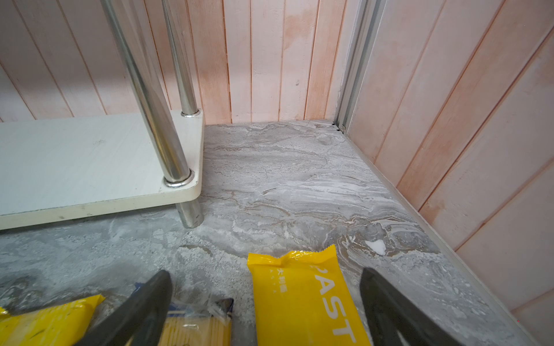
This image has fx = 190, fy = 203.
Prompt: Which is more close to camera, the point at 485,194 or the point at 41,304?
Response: The point at 41,304.

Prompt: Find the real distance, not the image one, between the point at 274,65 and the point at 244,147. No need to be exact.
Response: 198 millimetres.

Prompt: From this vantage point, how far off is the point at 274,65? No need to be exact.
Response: 429 millimetres.

